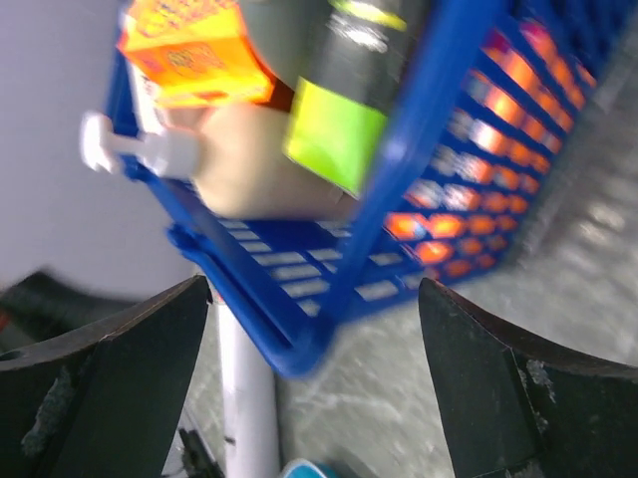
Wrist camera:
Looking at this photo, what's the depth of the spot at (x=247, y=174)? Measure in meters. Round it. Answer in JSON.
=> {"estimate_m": 0.24}
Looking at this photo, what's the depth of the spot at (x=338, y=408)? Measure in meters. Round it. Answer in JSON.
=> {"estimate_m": 0.42}
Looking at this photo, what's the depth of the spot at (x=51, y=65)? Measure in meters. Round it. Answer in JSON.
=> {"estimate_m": 0.50}
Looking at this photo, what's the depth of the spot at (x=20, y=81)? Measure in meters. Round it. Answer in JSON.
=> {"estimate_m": 0.49}
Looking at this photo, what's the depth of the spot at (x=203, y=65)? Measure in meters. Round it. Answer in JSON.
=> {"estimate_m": 0.27}
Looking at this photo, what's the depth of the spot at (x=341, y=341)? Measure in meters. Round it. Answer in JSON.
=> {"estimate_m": 0.42}
